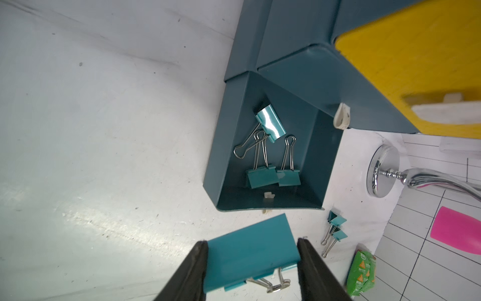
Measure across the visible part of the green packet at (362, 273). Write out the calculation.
Physical size ≈ 7.8 cm
Edge pixels: (349, 272), (374, 275)
Apparent size = √((374 − 349)² + (275 − 272)²) = 25 px
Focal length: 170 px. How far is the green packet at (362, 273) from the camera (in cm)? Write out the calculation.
Distance from the camera = focal length × physical size ÷ apparent size = 170 × 7.8 ÷ 25 = 53.0 cm
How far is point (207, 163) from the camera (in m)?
0.226
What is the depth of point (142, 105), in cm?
17.7
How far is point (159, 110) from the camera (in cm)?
18.7
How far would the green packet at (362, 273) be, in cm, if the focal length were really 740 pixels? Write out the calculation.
Distance from the camera = focal length × physical size ÷ apparent size = 740 × 7.8 ÷ 25 = 230.9 cm
